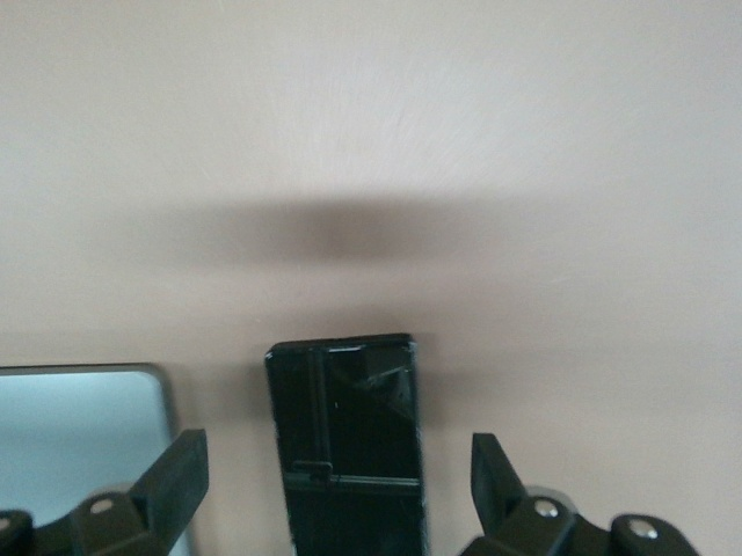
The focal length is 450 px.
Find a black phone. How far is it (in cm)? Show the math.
Pixel: (343, 394)
Edges: (279, 453), (419, 444)
Size in the image = sqrt((419 - 279)^2 + (453 - 444)^2) = 140 px
True size: about 7.1 cm
Distance = focal length * true size / size in the image = 450 * 7.1 / 140 = 22.8 cm
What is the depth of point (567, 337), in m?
0.218
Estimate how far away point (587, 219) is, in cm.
20.6
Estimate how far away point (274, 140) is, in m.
0.203
